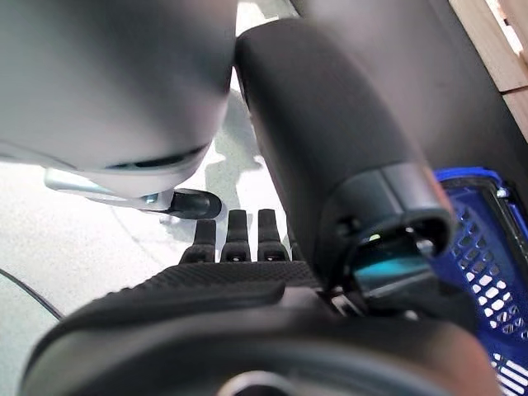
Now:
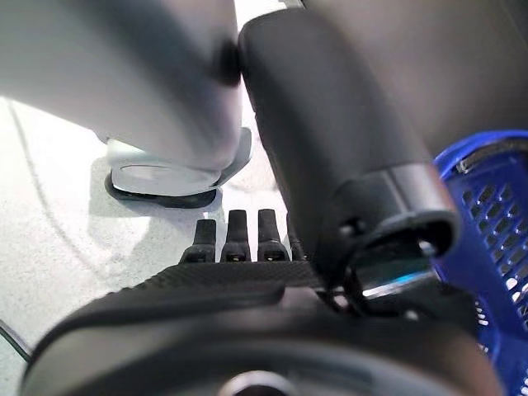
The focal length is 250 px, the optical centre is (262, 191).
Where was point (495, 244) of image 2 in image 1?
[467, 267]
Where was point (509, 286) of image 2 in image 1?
[481, 302]
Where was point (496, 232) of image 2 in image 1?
[467, 256]
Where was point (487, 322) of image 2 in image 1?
hidden
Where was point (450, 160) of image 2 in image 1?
hidden
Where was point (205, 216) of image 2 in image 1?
hidden
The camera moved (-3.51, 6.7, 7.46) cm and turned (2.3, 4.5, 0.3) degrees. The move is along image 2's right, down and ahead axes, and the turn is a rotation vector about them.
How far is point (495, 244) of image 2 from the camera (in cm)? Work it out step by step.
Match in image 1: (467, 267)
Lens distortion: small
Corrected for the turn = (467, 267) rotated by (-2.3, -4.5, -0.3) degrees = (439, 272)
Shift in x = 439 - 495 = -56 px
Pixels from centre = 439 - 262 = 177 px
Depth = (focal length × move right - pixels from centre × move ahead) / shift = (250 × (-3.51) - 177 × 7.46) / (-56) = (-877.5 - 1320.42) / (-56) = -2197.92 / (-56) = 39.2 cm
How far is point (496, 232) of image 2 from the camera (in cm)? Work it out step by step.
Match in image 1: (467, 256)
Lens distortion: small
Corrected for the turn = (467, 256) rotated by (-2.3, -4.5, -0.3) degrees = (438, 262)
Shift in x = 438 - 496 = -58 px
Pixels from centre = 438 - 262 = 176 px
Depth = (focal length × move right - pixels from centre × move ahead) / shift = (250 × (-3.51) - 176 × 7.46) / (-58) = (-877.5 - 1312.96) / (-58) = -2190.46 / (-58) = 37.8 cm
